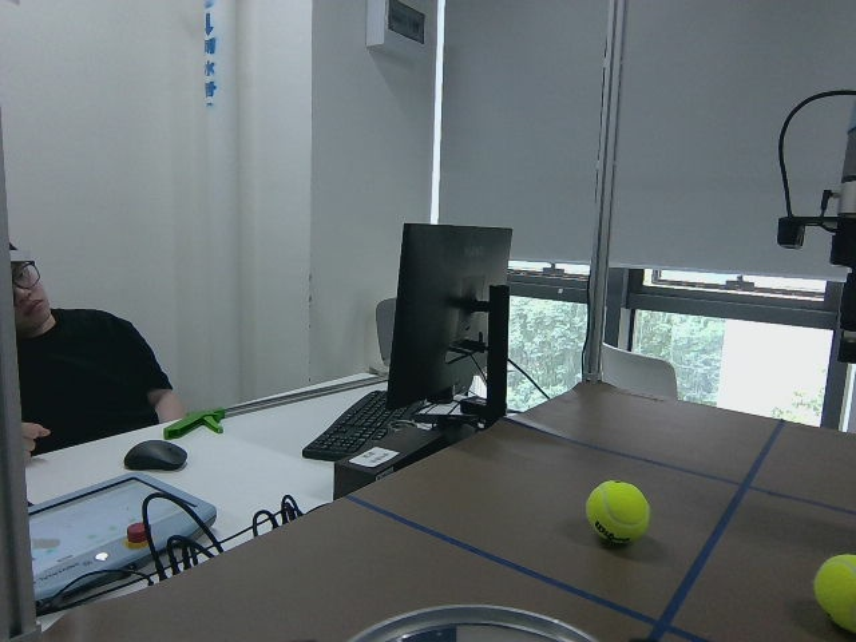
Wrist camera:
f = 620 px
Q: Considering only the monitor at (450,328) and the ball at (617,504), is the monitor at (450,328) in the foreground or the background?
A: The background.
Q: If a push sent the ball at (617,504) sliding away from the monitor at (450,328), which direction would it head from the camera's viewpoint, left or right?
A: Right.
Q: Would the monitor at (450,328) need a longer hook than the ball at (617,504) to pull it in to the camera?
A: Yes.
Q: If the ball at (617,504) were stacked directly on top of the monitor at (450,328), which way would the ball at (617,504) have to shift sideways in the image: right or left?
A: Left.
